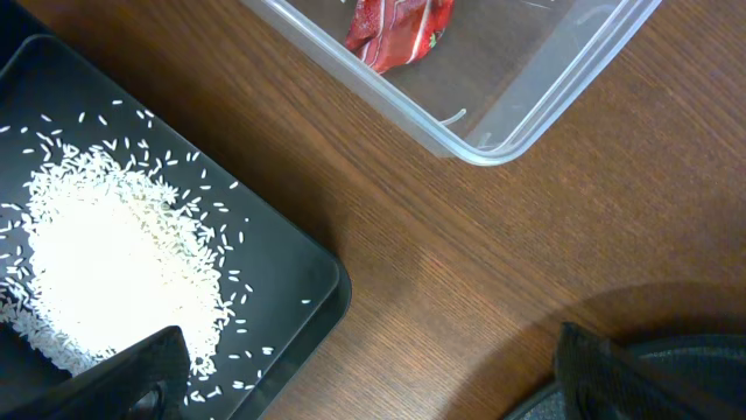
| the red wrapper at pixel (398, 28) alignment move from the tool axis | right by 1 centimeter / up by 7 centimeters |
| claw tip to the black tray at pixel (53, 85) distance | 27 centimeters |
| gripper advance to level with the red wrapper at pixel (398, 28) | 17 centimeters |
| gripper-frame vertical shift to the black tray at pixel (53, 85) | up by 4 centimeters |
